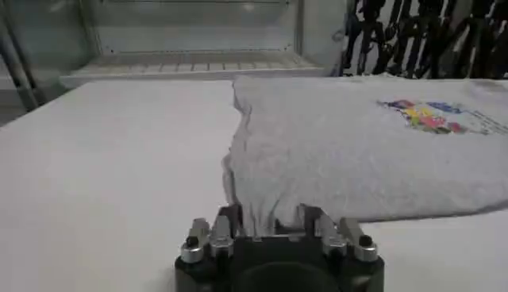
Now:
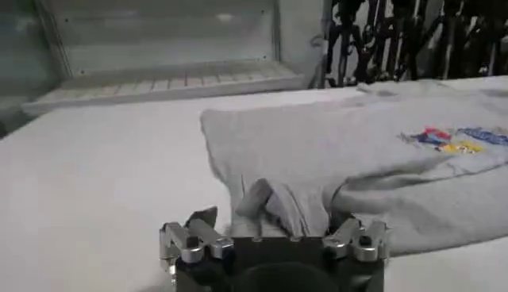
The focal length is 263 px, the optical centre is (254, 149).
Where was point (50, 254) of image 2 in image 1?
[101, 188]
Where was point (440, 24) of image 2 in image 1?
[468, 26]
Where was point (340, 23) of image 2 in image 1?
[363, 19]
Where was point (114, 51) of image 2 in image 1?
[143, 33]
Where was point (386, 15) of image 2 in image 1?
[411, 14]
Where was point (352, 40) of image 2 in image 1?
[373, 36]
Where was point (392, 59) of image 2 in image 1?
[414, 59]
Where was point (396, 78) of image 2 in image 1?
[416, 78]
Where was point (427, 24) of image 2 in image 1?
[453, 26]
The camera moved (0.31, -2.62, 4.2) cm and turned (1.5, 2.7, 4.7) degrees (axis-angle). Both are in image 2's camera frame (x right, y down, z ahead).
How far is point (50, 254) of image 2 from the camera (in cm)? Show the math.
In image 1: (101, 188)
Lens distortion: small
Without the rotation = (101, 188) rotated by (-1.5, -2.7, -4.7) degrees = (87, 210)
Shift in y = 210 - 254 = -44 px
Pixels from centre = 210 - 149 = 61 px
Depth = (focal length * move down - pixels from centre * move ahead) / shift = (263 * (-2.62) - 61 * 4.2) / (-44) = (-689.06 - 256.2) / (-44) = -945.26 / (-44) = 21.5 cm
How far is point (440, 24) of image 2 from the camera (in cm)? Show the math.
In image 1: (468, 26)
Lens distortion: small
Without the rotation = (468, 26) rotated by (-1.5, -2.7, -4.7) degrees = (436, 23)
Shift in x = 436 - 440 = -4 px, too small to triangulate
Depth ≈ 121.7 cm
